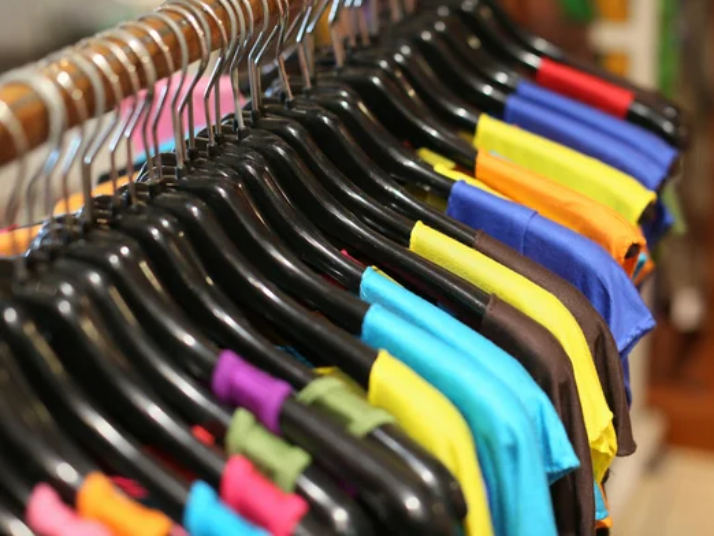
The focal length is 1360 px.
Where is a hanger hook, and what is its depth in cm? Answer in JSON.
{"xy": [100, 121], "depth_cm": 74.5}
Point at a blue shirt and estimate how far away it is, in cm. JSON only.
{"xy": [483, 358], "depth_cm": 74.6}
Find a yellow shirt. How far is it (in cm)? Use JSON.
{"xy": [539, 313], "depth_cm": 78.9}
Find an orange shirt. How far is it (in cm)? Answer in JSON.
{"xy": [564, 208], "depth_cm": 88.5}
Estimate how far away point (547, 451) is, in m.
0.751
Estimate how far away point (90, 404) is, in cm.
68.7
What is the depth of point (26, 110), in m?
0.680
